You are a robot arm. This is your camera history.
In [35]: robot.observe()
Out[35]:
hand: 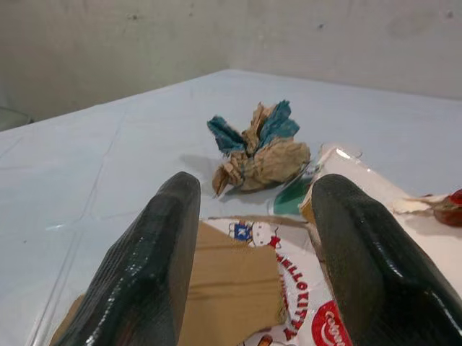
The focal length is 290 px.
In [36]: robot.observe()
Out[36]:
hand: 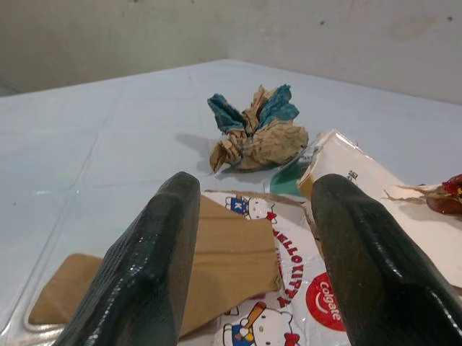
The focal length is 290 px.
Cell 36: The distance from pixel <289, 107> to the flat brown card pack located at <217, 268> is 19.5 centimetres.
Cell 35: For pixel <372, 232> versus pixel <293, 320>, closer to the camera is pixel <372, 232>.
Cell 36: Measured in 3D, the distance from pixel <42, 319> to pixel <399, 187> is 26.4 centimetres.
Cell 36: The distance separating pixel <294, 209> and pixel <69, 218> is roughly 15.9 centimetres.
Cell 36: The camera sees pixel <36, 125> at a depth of 31.2 centimetres.
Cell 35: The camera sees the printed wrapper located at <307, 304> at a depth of 16.0 centimetres.
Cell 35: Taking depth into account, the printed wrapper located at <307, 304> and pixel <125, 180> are 20.3 centimetres apart.
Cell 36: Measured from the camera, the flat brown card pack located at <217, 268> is 16.1 centimetres away.
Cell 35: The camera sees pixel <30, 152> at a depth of 32.7 centimetres.
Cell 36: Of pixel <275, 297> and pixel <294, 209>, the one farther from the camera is pixel <294, 209>.
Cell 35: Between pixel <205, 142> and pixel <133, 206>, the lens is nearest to pixel <133, 206>.
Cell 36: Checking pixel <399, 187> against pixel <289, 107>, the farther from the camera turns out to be pixel <289, 107>.
